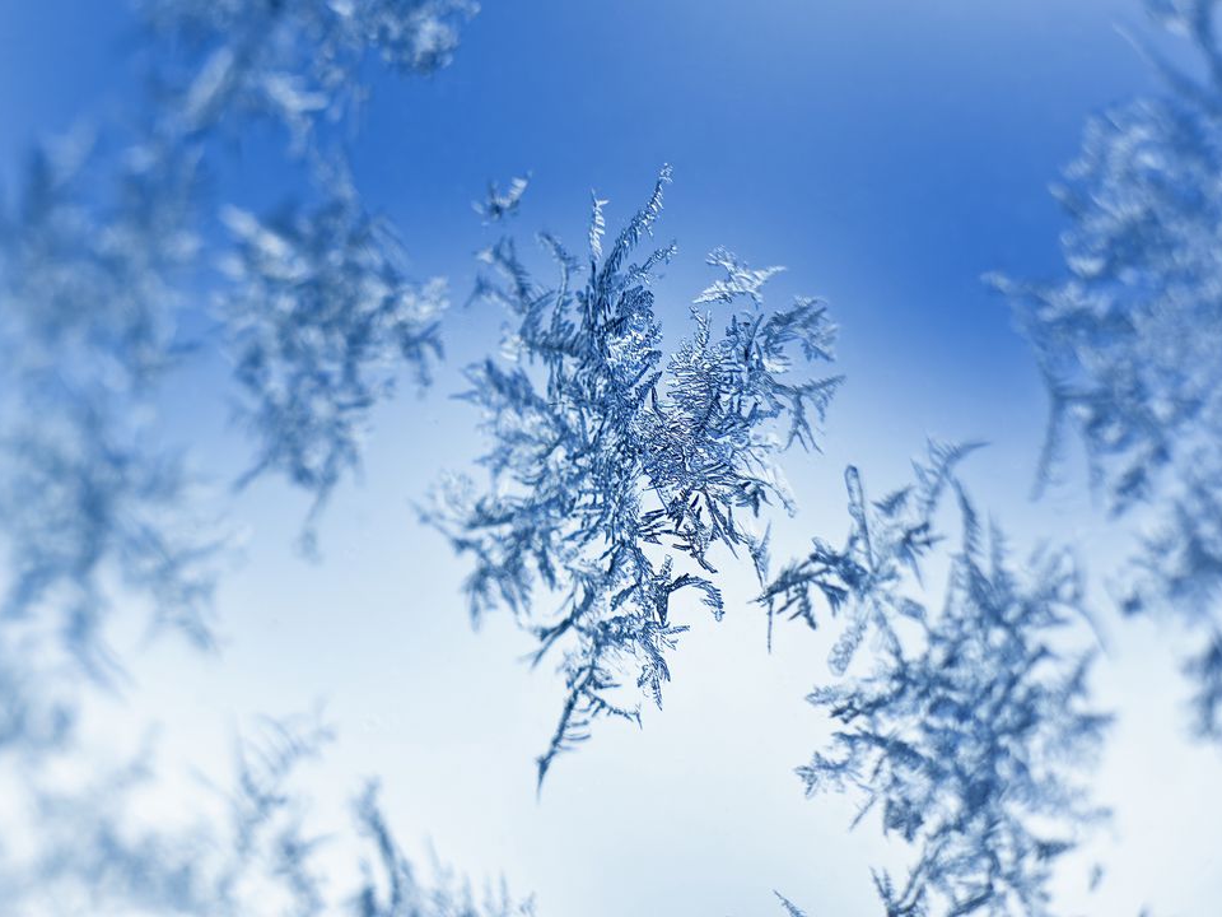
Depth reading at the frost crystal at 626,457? 39 mm
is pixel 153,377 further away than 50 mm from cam No
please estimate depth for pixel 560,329 39 mm
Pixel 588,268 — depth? 39 mm
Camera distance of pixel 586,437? 39 mm
